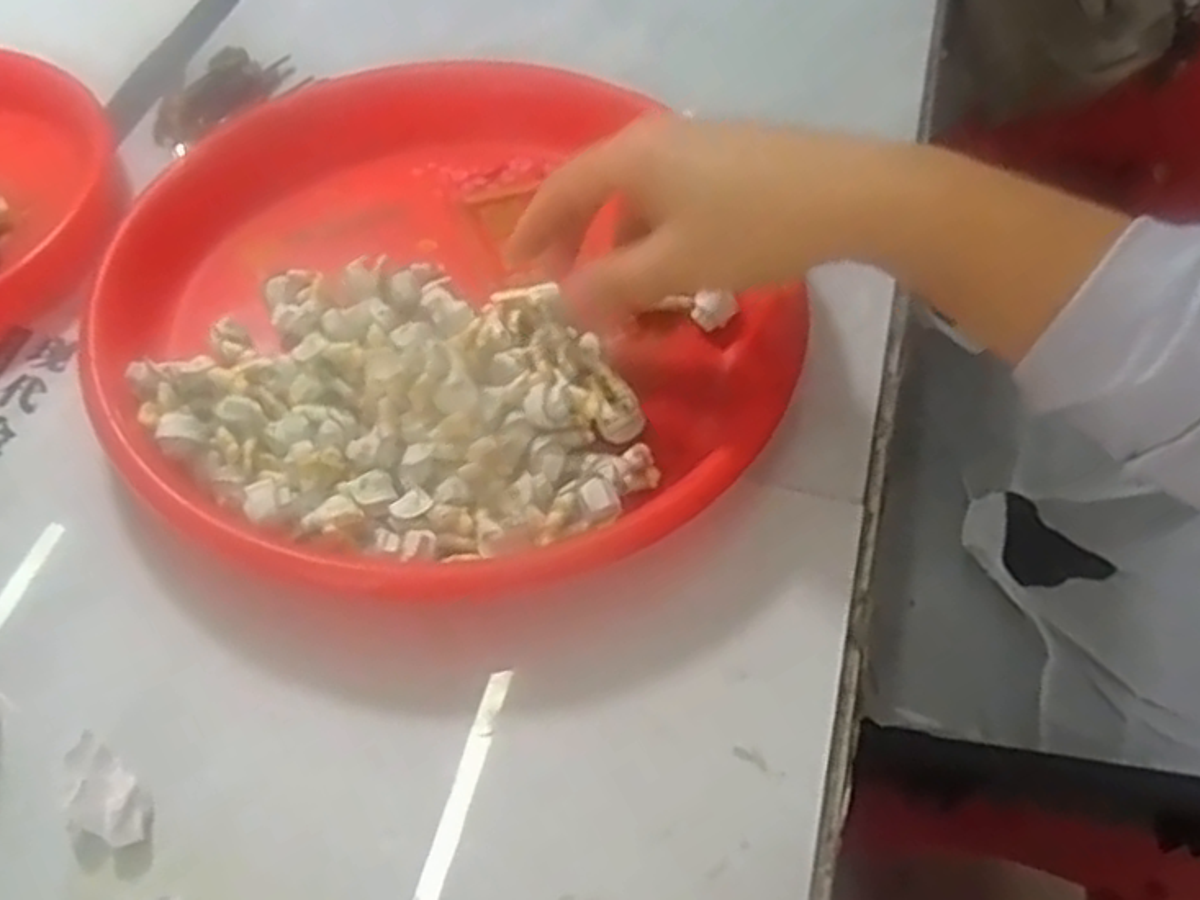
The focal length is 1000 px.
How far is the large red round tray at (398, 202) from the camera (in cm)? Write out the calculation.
Edges: (82, 329), (809, 329)
Real span: about 31.3 cm
Span in the image = 809 - 82 = 727 px
Distance = focal length * real span / span in the image = 1000 * 31.3 / 727 = 43.1 cm
